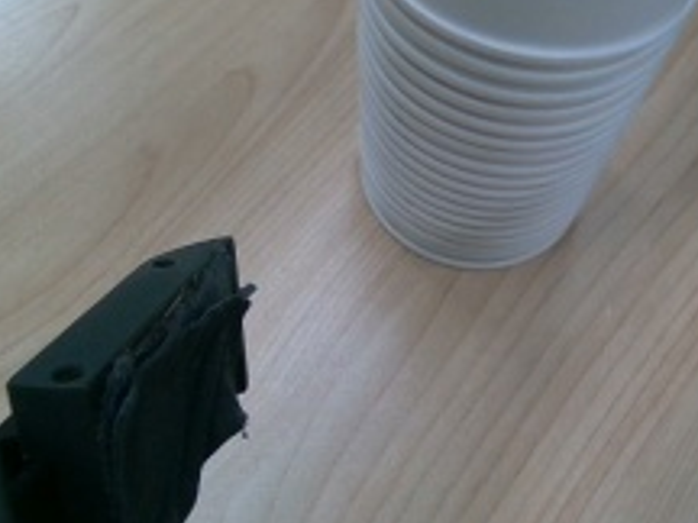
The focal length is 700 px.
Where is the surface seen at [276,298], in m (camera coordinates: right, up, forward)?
(-0.020, -0.011, 0.209)

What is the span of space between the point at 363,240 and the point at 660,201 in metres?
0.098

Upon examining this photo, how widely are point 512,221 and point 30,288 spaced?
137 mm

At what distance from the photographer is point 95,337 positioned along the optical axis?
0.076m

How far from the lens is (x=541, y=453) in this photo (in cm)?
18.7

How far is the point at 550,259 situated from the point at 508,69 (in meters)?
0.094

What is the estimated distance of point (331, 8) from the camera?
10.08 inches

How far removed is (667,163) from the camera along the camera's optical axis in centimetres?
22.5

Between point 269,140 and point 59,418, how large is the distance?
0.172 m

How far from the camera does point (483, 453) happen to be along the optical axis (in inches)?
7.38

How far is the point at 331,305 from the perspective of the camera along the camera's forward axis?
0.681 ft

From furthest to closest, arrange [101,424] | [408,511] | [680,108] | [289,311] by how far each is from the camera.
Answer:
[680,108]
[289,311]
[408,511]
[101,424]

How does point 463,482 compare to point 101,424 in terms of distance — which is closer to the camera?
point 101,424

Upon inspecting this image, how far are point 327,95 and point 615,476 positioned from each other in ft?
0.494

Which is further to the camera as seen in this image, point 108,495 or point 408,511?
point 408,511

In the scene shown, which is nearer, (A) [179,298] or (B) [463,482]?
(A) [179,298]

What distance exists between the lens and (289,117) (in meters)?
0.236

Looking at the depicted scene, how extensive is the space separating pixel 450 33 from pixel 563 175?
0.186ft

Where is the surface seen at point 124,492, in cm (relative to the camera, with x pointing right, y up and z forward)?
(-2.1, -2.3, 7.2)

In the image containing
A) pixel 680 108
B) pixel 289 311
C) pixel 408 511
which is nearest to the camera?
pixel 408 511

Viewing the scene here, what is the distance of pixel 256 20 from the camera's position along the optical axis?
0.254m

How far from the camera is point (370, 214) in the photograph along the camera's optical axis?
0.721 feet

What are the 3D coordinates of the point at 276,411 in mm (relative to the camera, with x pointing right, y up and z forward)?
(-19, -41, 195)
